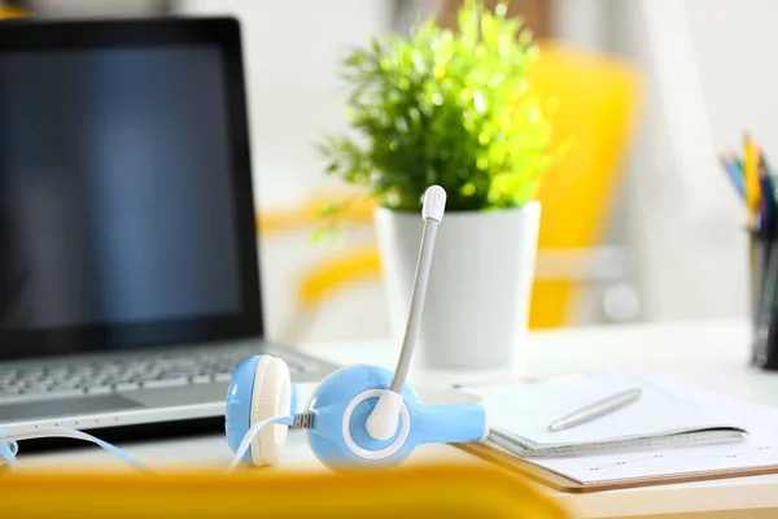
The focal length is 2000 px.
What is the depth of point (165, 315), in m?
1.828
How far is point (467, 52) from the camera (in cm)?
174.9
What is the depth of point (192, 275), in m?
1.837
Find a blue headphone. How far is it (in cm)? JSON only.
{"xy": [350, 398], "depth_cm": 132.8}
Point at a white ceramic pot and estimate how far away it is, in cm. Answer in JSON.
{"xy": [464, 283], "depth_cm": 171.6}
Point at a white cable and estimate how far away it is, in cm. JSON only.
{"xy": [253, 436], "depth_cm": 129.8}
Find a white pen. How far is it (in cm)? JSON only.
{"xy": [595, 410], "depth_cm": 146.8}
